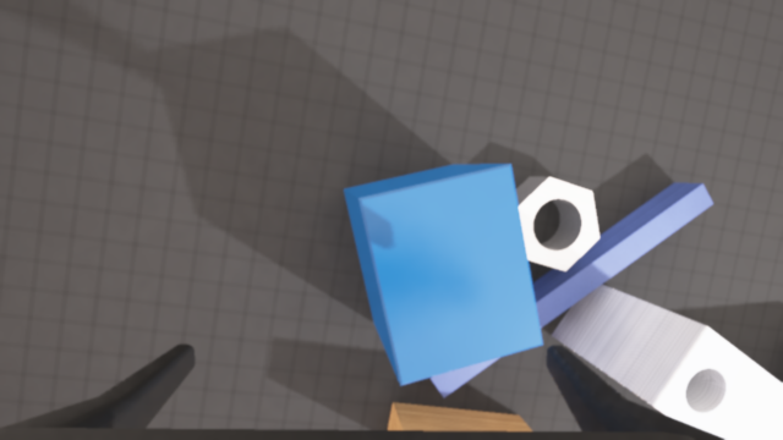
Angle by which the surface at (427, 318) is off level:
0 degrees
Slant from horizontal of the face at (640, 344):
90 degrees
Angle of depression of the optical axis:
79 degrees
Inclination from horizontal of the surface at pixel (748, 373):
0 degrees
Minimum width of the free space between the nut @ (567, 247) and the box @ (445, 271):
0.7 inches
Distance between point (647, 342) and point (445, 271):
3.8 inches
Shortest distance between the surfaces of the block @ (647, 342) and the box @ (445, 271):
1.8 inches
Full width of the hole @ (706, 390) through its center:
0.7 inches
